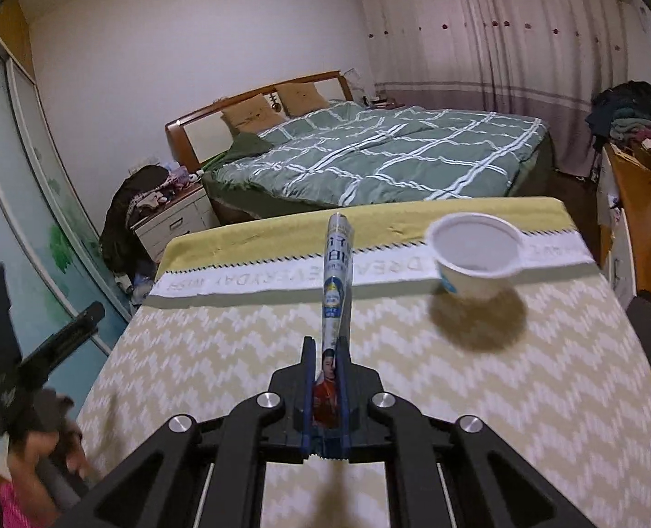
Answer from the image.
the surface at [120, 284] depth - 160 cm
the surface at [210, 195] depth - 192 cm
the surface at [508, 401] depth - 15 cm
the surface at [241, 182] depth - 142 cm
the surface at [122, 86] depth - 144 cm
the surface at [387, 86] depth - 293 cm
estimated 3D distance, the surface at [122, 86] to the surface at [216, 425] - 254 cm
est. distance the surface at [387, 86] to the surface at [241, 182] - 262 cm
